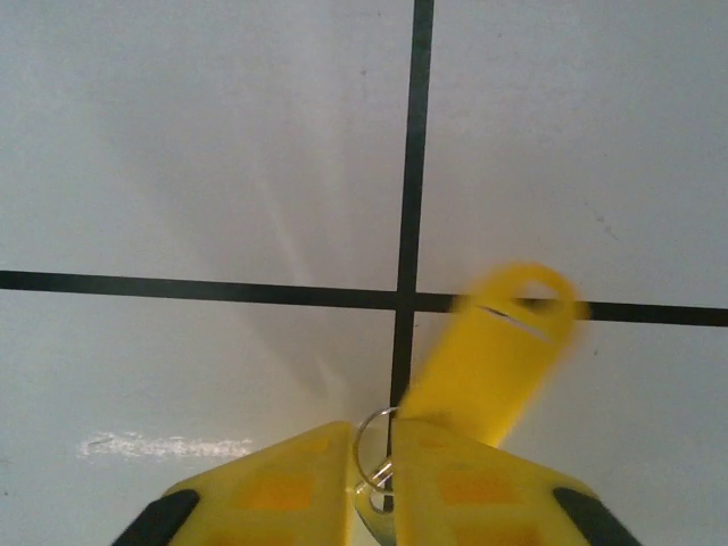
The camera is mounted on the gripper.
distance from camera to point <468, 430>?
Answer: 9.4 centimeters.
What distance separates point <71, 321> from the camera?
Answer: 9.5 centimeters.
Can you tell how far point <648, 94> is from the camera?
Answer: 9.0 centimeters.
How far back from the lens is point <447, 270>?
Answer: 9.4 centimeters.
How much is the distance from point <220, 106> to point <447, 270>?
Answer: 5.7 centimeters.
what depth is point <681, 178> at
Answer: 9.2 centimeters.
Looking at this photo, what's the depth of point <672, 297>?
Answer: 9.4 centimeters.
